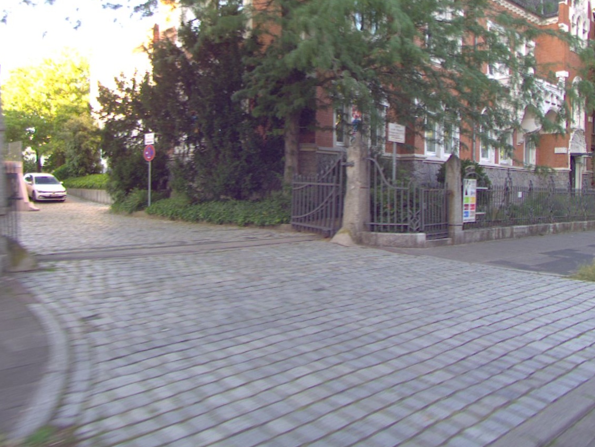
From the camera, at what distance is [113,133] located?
66.7 feet

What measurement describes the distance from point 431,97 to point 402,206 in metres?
2.35

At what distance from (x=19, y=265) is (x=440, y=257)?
7037 millimetres

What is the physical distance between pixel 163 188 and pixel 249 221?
10.6m

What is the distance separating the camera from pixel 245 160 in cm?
1509

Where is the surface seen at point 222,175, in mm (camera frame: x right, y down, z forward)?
(-2267, -1393, 15520)

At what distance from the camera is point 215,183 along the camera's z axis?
52.7ft

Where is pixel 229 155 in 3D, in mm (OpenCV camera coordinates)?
(-2018, -1916, 15210)

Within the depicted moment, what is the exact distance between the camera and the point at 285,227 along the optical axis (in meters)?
13.4

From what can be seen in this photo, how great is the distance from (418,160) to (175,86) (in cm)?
819

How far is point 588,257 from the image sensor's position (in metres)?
10.9

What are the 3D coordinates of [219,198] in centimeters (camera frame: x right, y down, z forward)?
(-259, -78, 1705)

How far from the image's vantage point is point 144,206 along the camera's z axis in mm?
19313

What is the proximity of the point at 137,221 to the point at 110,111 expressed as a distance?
6.54 metres

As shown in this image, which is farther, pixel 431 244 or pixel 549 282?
pixel 431 244

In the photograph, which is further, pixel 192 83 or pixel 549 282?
pixel 192 83

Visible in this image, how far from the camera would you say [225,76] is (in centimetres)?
1465

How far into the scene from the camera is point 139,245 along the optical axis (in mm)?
8976

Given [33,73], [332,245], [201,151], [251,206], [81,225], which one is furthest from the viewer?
[33,73]

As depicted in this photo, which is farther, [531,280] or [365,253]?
[365,253]

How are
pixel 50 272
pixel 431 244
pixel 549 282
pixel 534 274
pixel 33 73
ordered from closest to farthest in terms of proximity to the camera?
pixel 50 272 < pixel 549 282 < pixel 534 274 < pixel 431 244 < pixel 33 73

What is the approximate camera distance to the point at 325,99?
621 inches

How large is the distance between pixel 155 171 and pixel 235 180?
562cm
